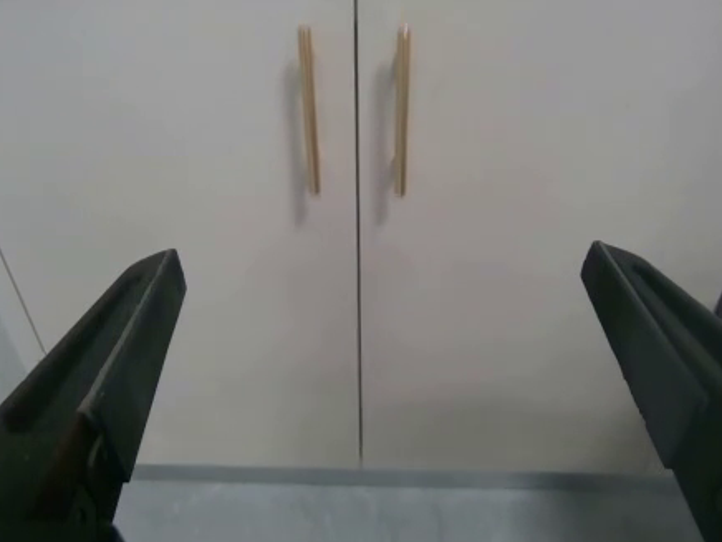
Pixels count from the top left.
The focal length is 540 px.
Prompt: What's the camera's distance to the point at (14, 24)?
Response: 17.4 inches

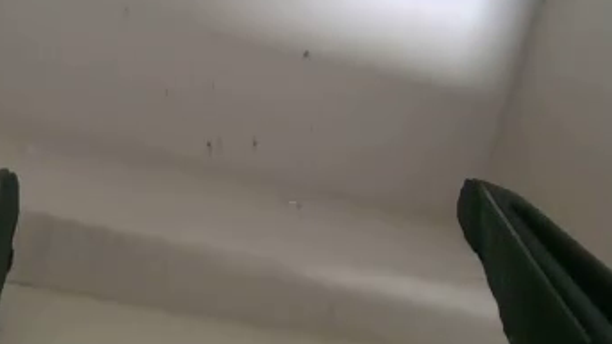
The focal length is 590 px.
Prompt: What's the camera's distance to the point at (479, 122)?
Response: 11.4 inches

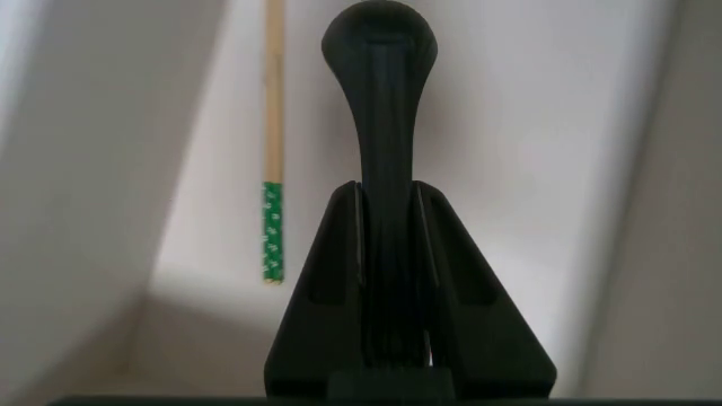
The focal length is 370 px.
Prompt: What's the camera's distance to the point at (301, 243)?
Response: 11.0 inches

